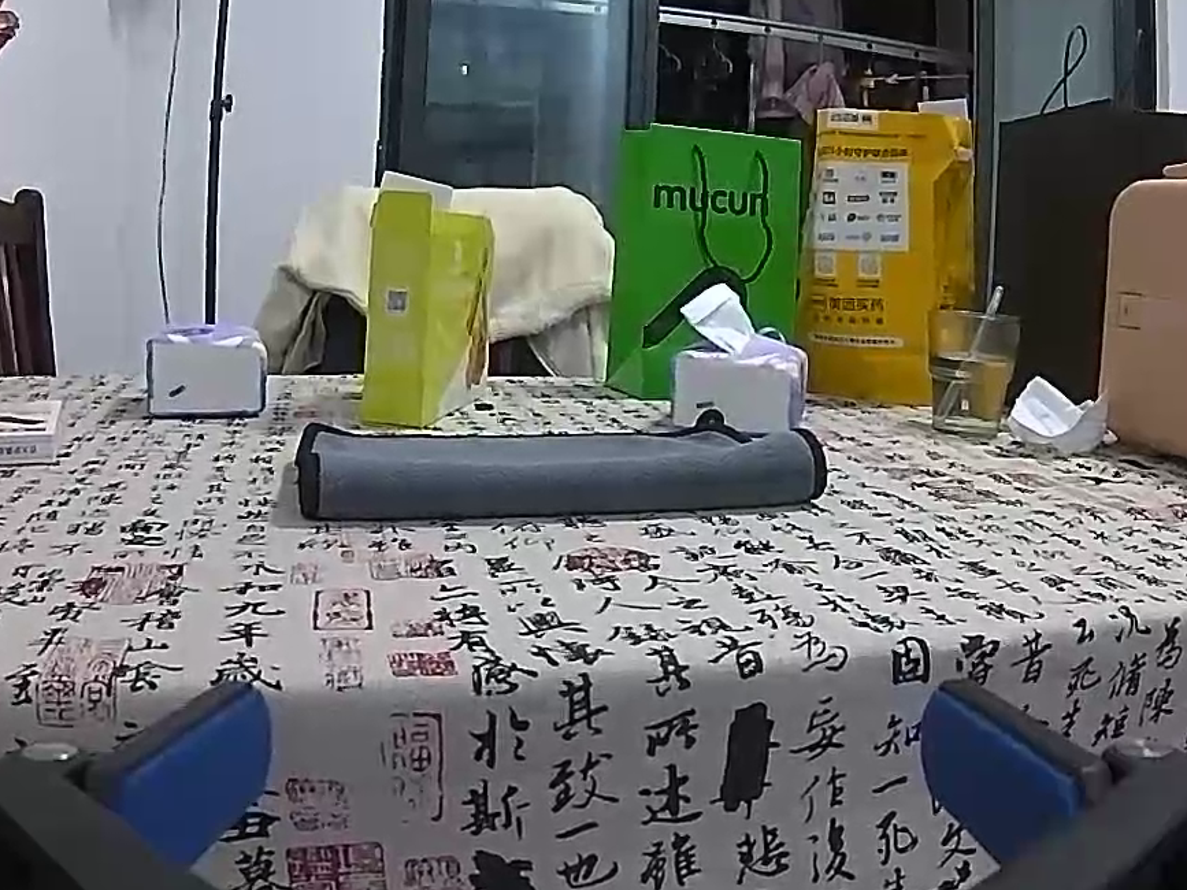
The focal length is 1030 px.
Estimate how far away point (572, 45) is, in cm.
248.5
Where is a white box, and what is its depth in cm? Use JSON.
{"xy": [211, 369], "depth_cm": 79.0}
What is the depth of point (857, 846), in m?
0.376
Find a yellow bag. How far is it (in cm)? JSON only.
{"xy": [889, 256], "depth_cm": 103.0}
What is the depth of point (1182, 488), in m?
0.681
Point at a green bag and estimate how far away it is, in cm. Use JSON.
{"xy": [707, 201], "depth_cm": 99.5}
